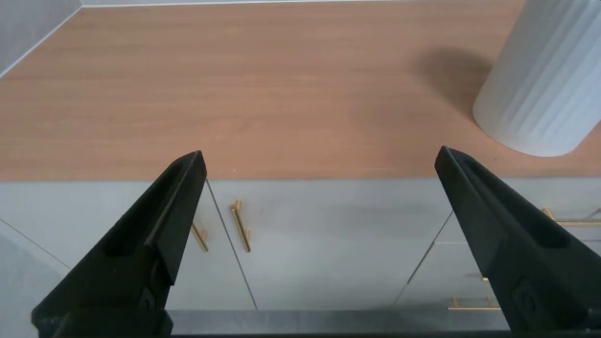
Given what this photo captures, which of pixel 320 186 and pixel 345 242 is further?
pixel 345 242

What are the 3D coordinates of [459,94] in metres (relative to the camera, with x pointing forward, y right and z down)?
(0.551, 0.285, -0.134)

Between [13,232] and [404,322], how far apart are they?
1.115 metres

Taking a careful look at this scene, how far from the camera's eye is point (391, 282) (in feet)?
2.755

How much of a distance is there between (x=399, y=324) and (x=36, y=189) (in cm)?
107.9

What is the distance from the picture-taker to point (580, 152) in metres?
0.453

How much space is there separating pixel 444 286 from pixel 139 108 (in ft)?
2.919

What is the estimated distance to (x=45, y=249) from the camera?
64.9 cm

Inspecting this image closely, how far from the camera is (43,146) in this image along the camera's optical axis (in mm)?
467

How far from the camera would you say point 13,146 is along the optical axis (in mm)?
470

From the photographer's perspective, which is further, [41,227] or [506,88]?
[41,227]

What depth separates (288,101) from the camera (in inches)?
21.09

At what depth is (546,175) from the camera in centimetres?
43.2

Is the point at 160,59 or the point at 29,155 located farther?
the point at 160,59

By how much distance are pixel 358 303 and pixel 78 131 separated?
903 mm

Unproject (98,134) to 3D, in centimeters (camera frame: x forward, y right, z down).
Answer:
(48.1, -31.8, -5.4)

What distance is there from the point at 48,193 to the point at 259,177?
0.336 m

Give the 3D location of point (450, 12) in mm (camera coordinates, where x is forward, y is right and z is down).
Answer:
(800, 389, -407)

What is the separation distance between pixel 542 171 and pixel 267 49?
1.765 feet

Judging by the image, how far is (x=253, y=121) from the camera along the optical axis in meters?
0.497

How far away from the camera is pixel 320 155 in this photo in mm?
446
